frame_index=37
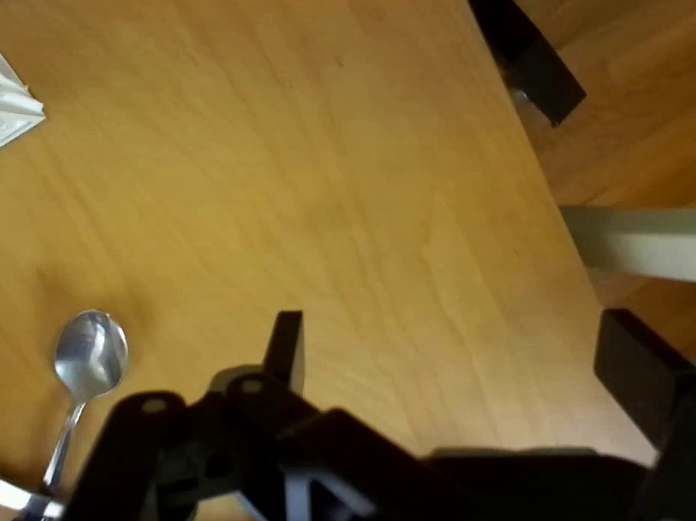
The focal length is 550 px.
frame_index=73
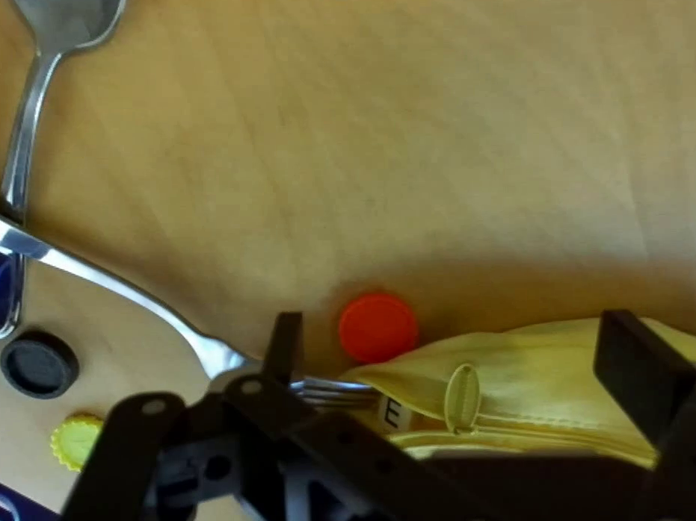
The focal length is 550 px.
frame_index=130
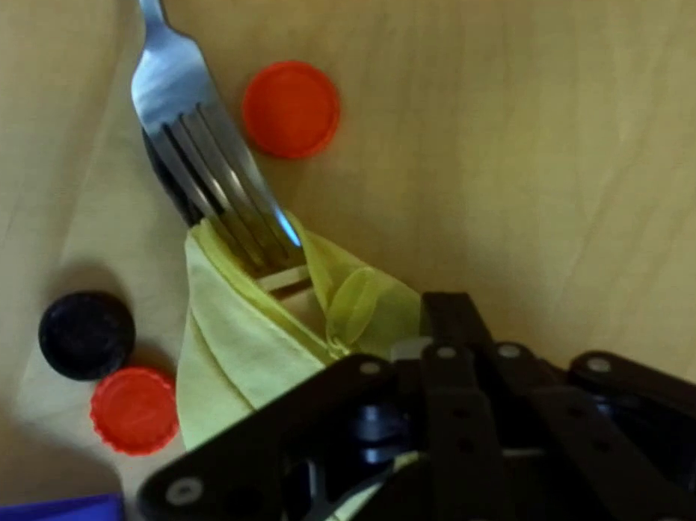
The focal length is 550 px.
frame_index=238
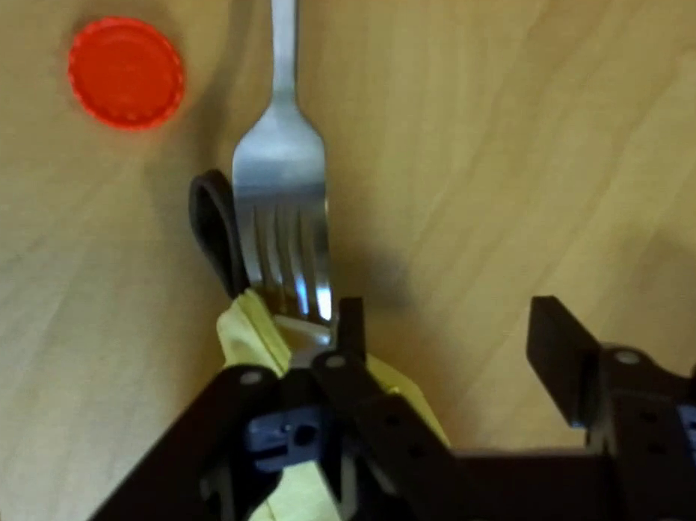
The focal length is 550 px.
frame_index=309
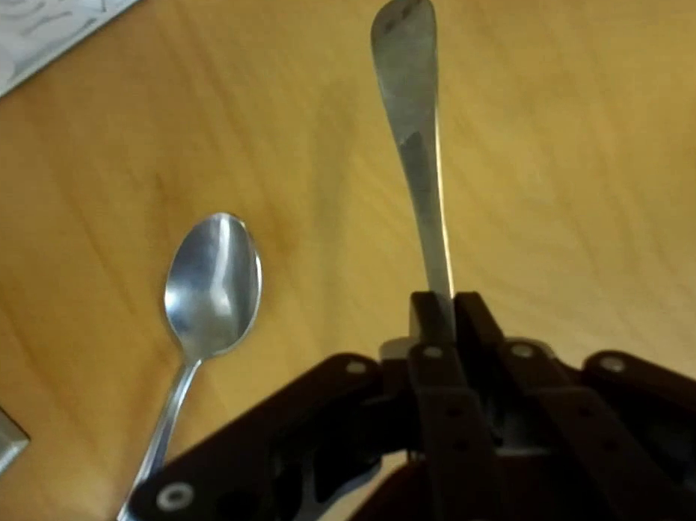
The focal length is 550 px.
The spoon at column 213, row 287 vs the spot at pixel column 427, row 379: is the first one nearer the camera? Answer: nope
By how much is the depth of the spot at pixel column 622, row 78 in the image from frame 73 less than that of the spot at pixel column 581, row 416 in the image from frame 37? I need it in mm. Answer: 185 mm
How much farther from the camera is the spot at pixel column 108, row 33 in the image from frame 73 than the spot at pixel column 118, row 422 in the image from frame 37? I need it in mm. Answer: 81 mm
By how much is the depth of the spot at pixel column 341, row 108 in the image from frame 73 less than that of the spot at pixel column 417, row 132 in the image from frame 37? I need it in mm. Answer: 131 mm
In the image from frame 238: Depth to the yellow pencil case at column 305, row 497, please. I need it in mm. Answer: 148 mm
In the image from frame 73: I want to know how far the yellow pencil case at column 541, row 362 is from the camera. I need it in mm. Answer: 189 mm
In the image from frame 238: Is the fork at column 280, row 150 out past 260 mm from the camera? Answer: nope
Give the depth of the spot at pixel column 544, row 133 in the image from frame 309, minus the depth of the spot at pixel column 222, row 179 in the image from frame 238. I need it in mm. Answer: 56 mm
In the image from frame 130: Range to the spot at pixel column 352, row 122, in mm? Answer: 183 mm
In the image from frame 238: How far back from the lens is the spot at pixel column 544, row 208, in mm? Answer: 202 mm
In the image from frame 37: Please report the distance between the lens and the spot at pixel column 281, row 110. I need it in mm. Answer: 315 mm
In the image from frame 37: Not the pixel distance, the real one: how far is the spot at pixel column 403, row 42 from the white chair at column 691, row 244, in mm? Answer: 195 mm
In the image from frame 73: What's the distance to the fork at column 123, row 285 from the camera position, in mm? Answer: 223 mm
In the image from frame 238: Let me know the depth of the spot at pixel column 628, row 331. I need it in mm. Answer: 218 mm
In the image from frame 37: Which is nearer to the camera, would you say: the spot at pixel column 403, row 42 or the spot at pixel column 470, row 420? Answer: the spot at pixel column 403, row 42
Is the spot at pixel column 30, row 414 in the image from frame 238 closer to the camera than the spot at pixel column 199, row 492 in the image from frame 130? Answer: nope
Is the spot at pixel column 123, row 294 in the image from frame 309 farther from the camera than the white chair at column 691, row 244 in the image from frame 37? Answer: nope
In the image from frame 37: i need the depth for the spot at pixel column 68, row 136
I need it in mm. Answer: 311 mm
